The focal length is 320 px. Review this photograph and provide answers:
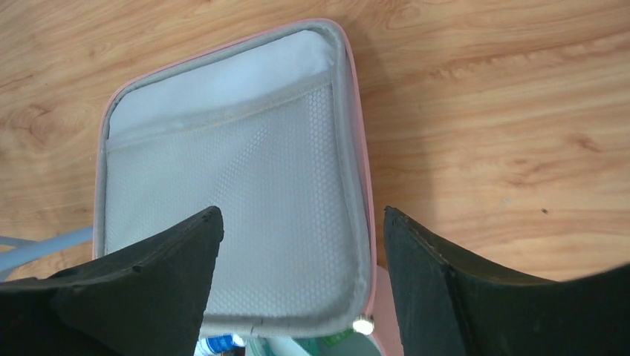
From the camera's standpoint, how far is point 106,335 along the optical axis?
68 millimetres

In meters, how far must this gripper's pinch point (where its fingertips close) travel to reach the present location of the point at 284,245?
0.059

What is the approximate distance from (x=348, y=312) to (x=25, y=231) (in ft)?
1.548

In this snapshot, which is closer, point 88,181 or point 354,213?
point 354,213

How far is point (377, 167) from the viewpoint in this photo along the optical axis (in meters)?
0.251

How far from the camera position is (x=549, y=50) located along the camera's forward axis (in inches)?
7.93

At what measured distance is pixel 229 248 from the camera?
219 mm

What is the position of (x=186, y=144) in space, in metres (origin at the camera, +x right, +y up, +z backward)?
(-0.101, 0.026, -0.256)

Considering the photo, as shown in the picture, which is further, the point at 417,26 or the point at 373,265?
the point at 417,26

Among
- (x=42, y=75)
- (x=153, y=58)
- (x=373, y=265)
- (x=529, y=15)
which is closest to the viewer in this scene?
(x=373, y=265)

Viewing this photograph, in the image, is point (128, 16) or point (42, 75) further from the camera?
point (42, 75)

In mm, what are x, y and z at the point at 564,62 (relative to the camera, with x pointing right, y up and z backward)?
(160, 72, -200)

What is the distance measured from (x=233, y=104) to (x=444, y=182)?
0.171m

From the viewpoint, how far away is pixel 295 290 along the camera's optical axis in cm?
19.3

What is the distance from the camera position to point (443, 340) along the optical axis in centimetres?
7.7

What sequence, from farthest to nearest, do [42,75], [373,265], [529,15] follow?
[42,75] → [529,15] → [373,265]

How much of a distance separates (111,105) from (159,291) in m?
0.283

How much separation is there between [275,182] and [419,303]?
136 millimetres

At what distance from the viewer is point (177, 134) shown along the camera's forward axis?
262 mm

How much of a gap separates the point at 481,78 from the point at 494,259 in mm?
130

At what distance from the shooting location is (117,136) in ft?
0.955

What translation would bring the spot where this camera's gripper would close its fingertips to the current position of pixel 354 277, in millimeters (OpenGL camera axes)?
(30, -40, -32)

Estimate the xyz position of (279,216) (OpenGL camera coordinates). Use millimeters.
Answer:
(-21, -26, -207)

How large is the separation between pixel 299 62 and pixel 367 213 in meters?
0.119

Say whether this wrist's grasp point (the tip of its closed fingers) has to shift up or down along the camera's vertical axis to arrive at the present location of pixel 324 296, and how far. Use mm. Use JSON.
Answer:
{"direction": "down", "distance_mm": 52}

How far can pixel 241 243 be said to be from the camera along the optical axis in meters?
0.216

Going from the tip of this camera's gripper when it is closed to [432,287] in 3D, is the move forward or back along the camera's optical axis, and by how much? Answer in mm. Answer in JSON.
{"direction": "back", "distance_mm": 66}
